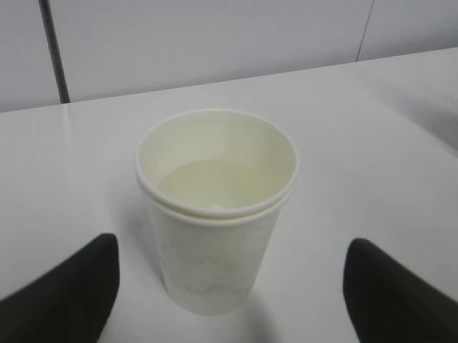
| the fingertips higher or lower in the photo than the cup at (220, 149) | lower |
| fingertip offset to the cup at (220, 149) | left: 0.7 centimeters, up: 1.3 centimeters, forward: 6.8 centimeters |
